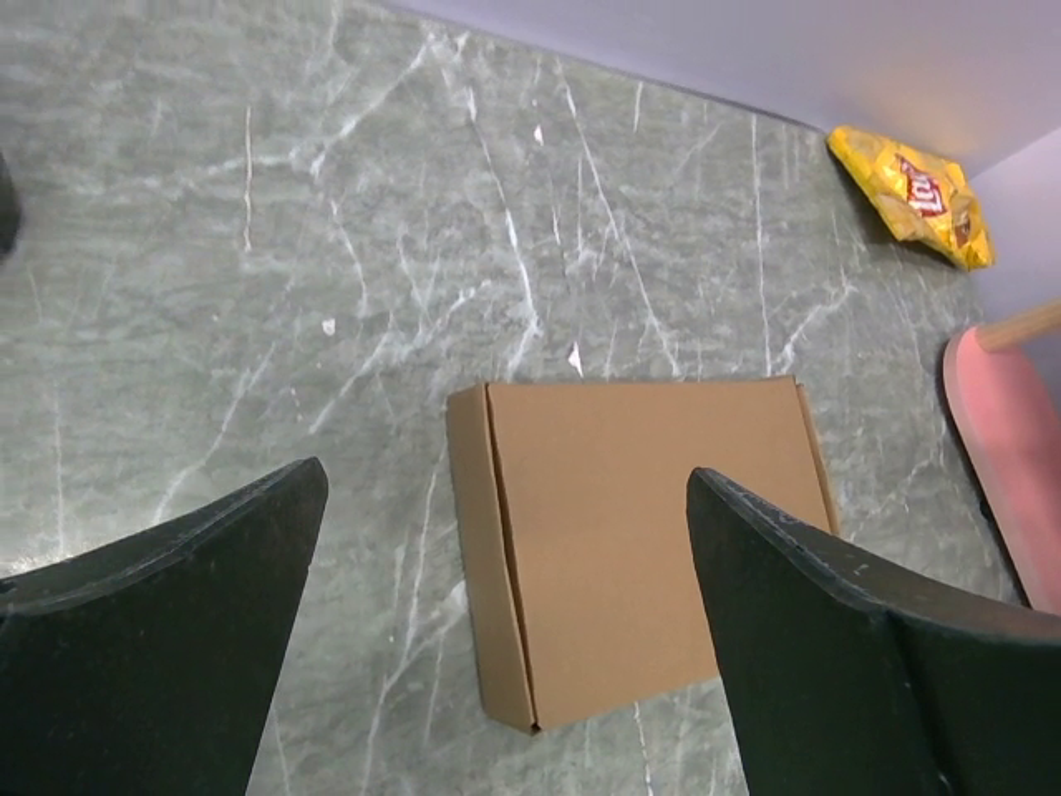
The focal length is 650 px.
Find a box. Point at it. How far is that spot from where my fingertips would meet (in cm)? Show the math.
Where the fingertips would meet: at (502, 479), depth ≈ 14.9 cm
Box: at (569, 471), depth ≈ 37.2 cm
Ahead = object depth − fingertip depth = 37.2 − 14.9 = 22.3 cm
Right of the fingertips ≈ 2.9 cm
Down from the fingertips ≈ 2.2 cm
Total distance = √(ahead² + right² + down²) = √(22.3² + 2.9² + 2.2²) = 22.6 cm
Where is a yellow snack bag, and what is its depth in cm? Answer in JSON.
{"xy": [922, 194], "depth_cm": 71.2}
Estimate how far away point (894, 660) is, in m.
0.065
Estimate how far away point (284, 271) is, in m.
0.400
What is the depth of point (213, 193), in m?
0.394
